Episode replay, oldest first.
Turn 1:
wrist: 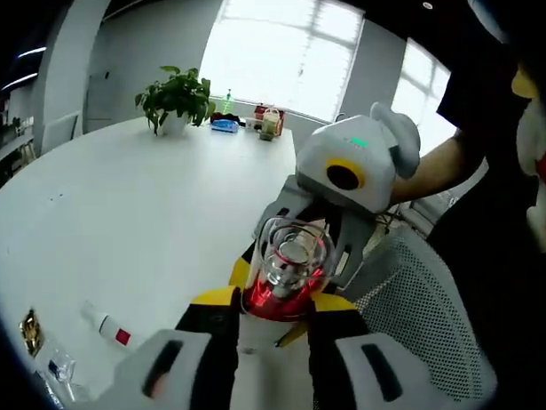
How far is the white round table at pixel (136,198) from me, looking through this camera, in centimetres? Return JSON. {"answer_cm": 32.3}
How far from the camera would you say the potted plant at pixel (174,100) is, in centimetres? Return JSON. {"answer_cm": 60.5}
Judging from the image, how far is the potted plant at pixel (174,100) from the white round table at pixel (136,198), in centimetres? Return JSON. {"answer_cm": 51.6}
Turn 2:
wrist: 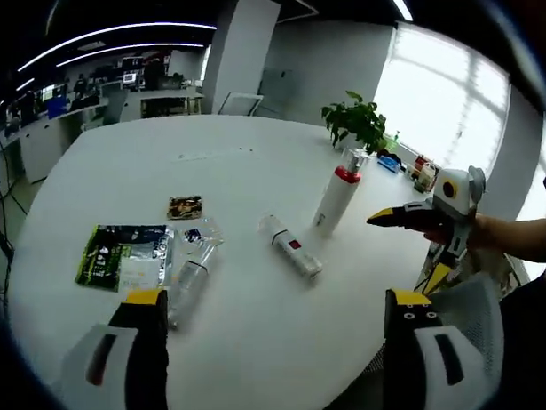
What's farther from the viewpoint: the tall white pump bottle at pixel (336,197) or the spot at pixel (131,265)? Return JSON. {"answer": "tall white pump bottle at pixel (336,197)"}
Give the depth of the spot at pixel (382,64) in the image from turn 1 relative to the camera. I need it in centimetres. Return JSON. {"answer_cm": 156.7}
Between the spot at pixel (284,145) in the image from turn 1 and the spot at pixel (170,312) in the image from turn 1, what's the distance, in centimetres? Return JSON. {"answer_cm": 98.8}
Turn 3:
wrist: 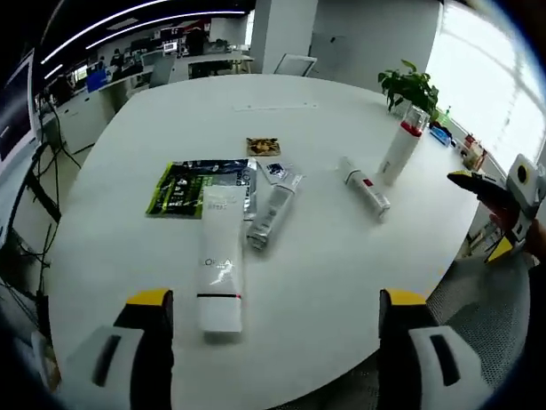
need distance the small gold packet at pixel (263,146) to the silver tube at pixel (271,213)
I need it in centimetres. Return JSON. {"answer_cm": 18.3}
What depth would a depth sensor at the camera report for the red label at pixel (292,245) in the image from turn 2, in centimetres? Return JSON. {"answer_cm": 26.6}
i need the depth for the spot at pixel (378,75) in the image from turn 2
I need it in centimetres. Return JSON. {"answer_cm": 175.4}
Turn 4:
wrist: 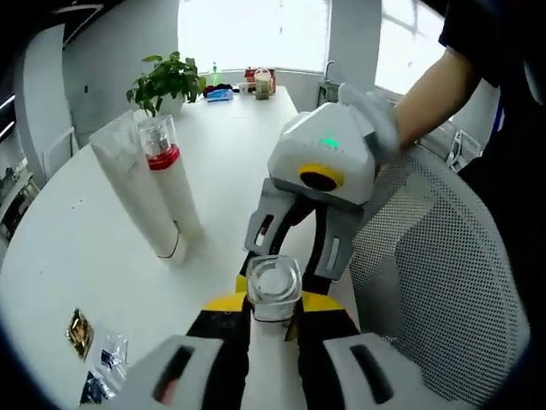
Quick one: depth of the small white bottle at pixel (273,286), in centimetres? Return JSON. {"answer_cm": 9.2}
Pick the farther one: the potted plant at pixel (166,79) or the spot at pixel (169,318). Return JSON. {"answer": "potted plant at pixel (166,79)"}
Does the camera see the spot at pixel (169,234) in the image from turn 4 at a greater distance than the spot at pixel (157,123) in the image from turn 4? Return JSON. {"answer": true}
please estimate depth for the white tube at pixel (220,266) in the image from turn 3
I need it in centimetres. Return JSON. {"answer_cm": 16.5}
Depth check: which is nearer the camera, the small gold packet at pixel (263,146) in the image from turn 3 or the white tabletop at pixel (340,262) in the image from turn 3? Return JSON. {"answer": "white tabletop"}
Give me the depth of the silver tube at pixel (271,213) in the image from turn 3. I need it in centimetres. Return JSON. {"answer_cm": 21.3}
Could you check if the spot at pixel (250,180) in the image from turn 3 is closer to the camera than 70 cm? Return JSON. {"answer": true}
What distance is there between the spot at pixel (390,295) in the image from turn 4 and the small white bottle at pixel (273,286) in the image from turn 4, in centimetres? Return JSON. {"answer_cm": 23.2}
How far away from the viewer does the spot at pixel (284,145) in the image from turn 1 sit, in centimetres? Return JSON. {"answer_cm": 102.4}
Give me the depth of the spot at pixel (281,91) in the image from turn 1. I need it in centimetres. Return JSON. {"answer_cm": 196.8}
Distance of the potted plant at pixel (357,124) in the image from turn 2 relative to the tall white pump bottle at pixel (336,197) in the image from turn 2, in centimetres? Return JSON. {"answer_cm": 70.9}
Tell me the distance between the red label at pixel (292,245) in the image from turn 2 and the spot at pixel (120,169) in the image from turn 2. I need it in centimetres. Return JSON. {"answer_cm": 45.5}
